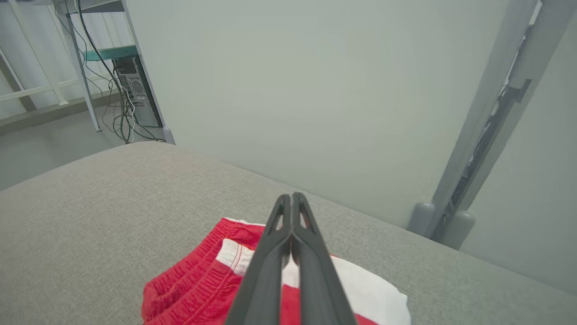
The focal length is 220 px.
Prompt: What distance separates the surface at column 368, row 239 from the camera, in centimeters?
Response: about 26.3cm

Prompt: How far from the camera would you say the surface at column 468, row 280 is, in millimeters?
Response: about 212mm

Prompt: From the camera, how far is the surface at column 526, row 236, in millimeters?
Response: about 394mm

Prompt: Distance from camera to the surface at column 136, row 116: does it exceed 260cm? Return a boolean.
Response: false

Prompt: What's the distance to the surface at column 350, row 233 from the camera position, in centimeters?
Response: about 27.4cm

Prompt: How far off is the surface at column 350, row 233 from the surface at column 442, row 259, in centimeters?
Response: about 10.0cm

